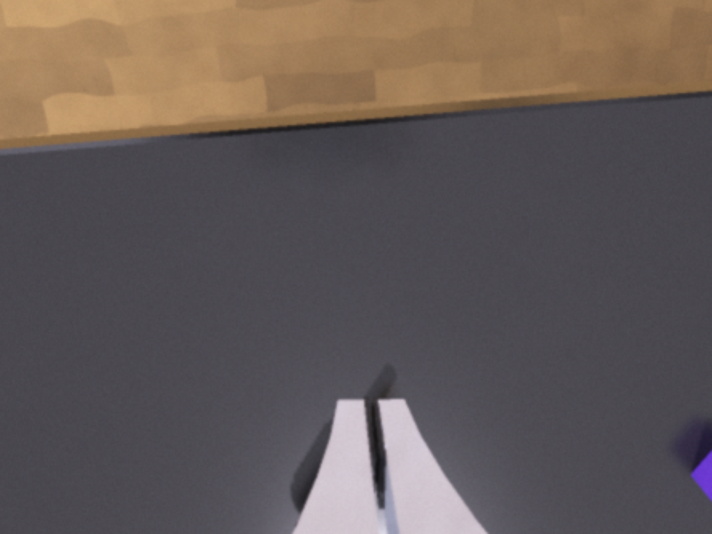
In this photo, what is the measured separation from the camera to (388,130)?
10.47 inches

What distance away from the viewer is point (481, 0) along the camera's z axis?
0.893 metres

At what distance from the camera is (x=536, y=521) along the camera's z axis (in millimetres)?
341

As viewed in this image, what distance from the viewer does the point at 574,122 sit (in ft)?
0.884

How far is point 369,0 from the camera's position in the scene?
0.884 meters

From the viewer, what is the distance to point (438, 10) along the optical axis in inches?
35.21

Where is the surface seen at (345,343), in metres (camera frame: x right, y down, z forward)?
(-0.005, 0.034, 0.299)

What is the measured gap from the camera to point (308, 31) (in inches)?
35.16

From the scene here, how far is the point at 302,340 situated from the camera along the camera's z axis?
0.975ft

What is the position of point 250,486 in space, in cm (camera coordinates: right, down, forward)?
(-5.1, 10.5, 32.4)

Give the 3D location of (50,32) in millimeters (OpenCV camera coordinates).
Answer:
(-403, -309, 873)

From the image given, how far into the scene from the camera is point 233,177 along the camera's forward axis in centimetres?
26.9

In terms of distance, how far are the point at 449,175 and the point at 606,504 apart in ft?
0.617

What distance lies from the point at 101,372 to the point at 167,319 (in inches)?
1.59
